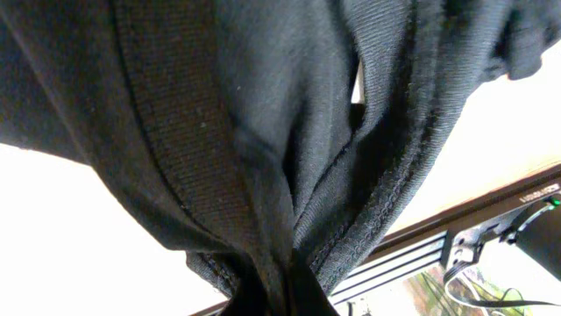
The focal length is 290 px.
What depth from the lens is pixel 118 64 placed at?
0.097m

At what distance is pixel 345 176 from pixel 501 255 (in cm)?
24.4

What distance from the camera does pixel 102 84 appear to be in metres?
0.101

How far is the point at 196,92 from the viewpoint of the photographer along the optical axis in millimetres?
103

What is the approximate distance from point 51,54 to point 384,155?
158 millimetres

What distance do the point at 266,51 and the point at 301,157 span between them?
55 mm

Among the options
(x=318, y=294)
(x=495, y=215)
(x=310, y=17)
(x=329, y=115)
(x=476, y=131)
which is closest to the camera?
(x=318, y=294)

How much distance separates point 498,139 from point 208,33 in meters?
0.264

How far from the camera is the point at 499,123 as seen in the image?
237mm

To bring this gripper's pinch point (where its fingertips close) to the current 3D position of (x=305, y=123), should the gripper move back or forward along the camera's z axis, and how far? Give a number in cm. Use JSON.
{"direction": "forward", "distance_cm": 4.7}

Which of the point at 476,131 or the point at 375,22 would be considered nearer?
the point at 375,22

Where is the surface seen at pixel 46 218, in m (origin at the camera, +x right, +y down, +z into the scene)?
(-0.139, 0.035, 0.167)

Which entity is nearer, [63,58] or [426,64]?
[63,58]

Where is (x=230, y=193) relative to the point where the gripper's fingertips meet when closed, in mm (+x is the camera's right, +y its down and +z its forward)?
(-17, -21, 7)

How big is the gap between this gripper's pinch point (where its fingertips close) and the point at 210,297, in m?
0.192

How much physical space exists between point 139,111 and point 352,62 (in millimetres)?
100

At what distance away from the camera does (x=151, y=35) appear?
9.6 cm

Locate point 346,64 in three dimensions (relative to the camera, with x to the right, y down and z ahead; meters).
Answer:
(0.032, -0.046, 0.140)

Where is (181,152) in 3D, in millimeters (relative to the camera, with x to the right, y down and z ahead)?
(-36, -2, 104)

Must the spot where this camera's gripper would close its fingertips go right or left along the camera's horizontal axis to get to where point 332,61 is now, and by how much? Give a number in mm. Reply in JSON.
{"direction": "right", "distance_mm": 25}

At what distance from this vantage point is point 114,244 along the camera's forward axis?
0.191 metres

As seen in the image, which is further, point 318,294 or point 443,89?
point 443,89

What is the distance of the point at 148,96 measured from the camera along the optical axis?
0.100 metres

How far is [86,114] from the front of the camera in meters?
0.105

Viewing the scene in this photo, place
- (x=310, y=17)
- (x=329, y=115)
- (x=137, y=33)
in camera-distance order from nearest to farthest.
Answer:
(x=137, y=33) < (x=310, y=17) < (x=329, y=115)

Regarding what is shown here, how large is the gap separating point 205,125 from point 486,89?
0.213m

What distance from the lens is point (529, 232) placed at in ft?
0.872
